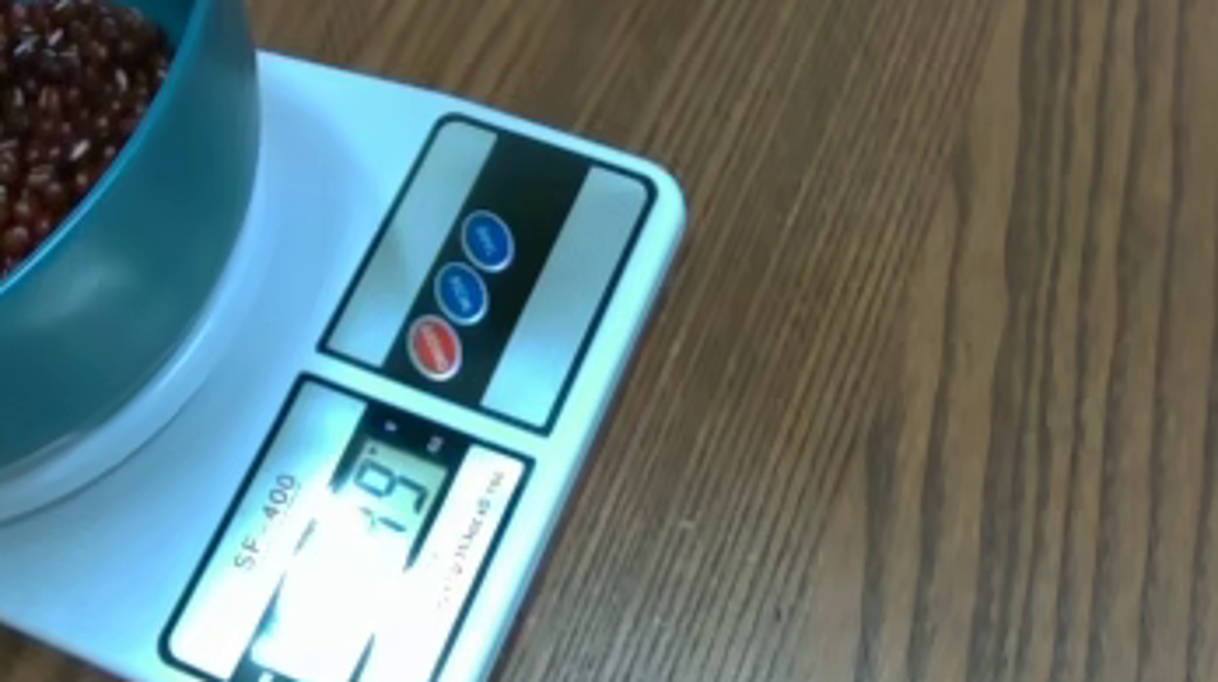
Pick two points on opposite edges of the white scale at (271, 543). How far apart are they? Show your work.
Actual span ≈ 15.0 cm
Opposite edges: (107, 670), (373, 80)
Apparent span = √((373 − 107)² + (670 − 80)²) = 647 px
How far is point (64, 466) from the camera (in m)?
0.228
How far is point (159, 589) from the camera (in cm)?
23.6
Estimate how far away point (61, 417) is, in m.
0.203
